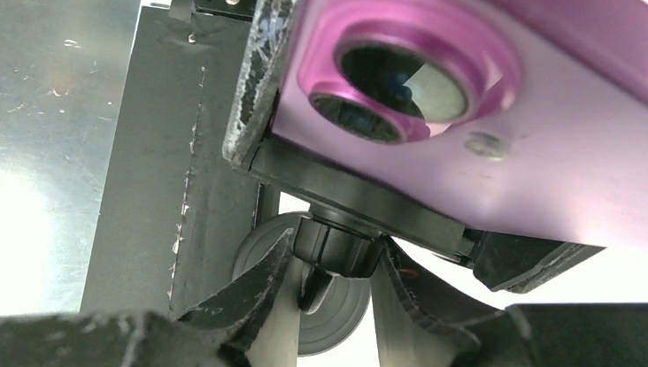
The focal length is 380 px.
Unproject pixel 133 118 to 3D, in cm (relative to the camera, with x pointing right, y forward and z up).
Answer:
(-16.6, 34.0, 5.7)

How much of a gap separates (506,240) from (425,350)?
6.2 cm

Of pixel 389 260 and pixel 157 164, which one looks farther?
pixel 157 164

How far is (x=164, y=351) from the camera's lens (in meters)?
0.032

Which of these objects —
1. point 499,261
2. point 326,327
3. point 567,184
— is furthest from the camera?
point 326,327

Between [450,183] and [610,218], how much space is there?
37mm

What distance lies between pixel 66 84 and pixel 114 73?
3.9 centimetres

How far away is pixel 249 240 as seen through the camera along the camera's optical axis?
33.2 cm

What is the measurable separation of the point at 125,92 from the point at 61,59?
6.1cm

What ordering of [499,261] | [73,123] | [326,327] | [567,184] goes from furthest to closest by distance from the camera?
1. [73,123]
2. [326,327]
3. [499,261]
4. [567,184]

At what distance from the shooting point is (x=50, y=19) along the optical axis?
34.6cm

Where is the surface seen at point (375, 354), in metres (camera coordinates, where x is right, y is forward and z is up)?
(0.046, 0.330, -0.150)

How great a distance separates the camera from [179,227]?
1.082 ft

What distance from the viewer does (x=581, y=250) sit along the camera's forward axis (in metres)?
0.105

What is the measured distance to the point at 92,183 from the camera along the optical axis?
32.7 centimetres

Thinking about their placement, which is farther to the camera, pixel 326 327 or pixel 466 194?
pixel 326 327

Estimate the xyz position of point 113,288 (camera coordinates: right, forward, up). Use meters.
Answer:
(-0.171, 0.315, -0.086)

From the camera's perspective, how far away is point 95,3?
0.354 metres

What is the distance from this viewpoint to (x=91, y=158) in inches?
12.99

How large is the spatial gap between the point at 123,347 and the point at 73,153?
14.06 inches

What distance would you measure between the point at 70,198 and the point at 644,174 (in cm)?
37.1

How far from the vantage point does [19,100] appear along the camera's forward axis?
0.331 meters

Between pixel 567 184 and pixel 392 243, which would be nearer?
pixel 567 184
